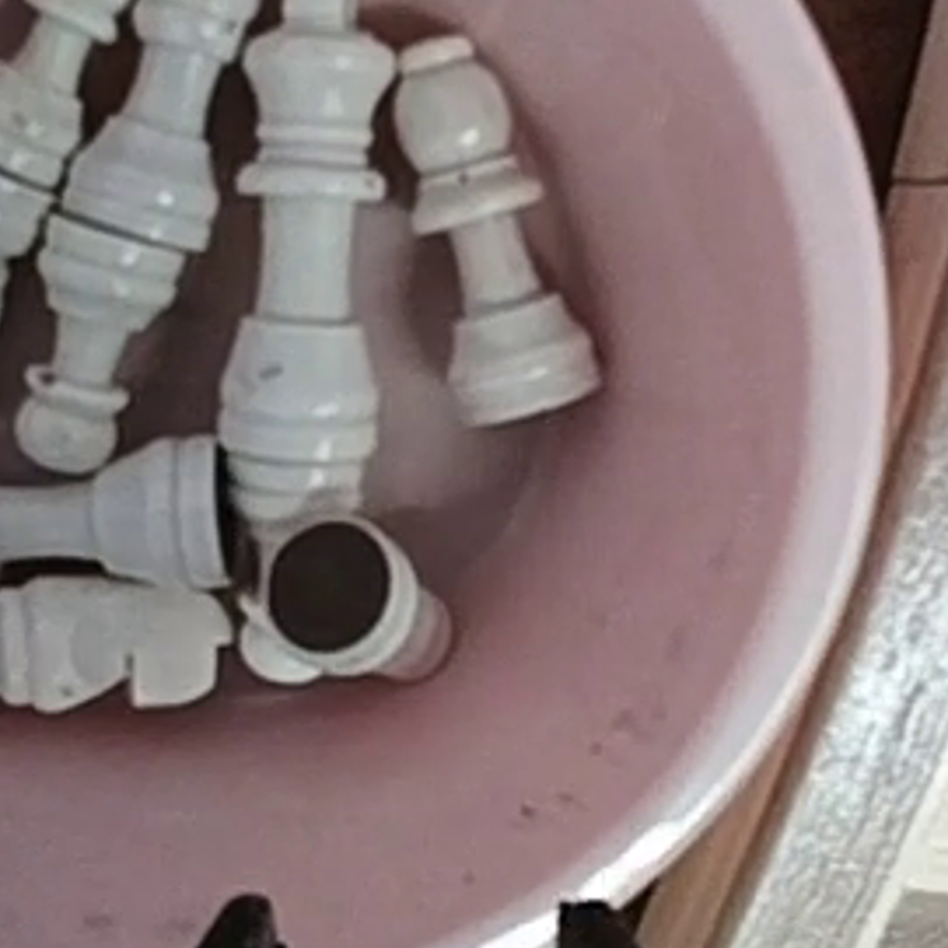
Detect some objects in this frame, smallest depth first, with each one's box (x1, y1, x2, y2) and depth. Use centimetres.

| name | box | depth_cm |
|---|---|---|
| white chess piece | [238, 518, 451, 686] | 11.9 |
| white chess piece | [392, 35, 602, 427] | 12.6 |

